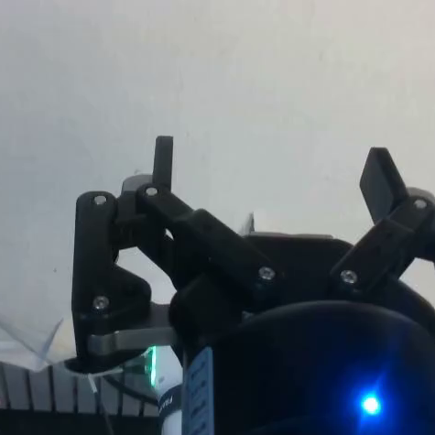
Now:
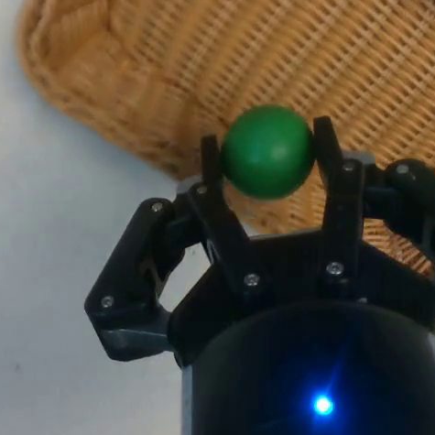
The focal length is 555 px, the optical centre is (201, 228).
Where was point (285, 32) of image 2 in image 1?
out of view
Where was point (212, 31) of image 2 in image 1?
out of view
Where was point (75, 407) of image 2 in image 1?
[120, 33]
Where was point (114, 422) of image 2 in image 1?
[148, 58]
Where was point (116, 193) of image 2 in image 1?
out of view
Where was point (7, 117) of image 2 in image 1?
out of view
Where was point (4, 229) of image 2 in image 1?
out of view
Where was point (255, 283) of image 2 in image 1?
moved
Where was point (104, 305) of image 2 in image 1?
moved
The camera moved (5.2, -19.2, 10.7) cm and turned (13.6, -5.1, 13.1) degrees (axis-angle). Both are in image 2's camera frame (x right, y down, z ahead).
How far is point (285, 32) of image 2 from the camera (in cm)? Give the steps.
Match in image 1: out of view, so can't triangulate
Depth by eye: about 33.0 cm
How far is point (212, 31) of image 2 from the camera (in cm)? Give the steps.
Match in image 1: out of view, so can't triangulate
Depth by eye: about 32.6 cm
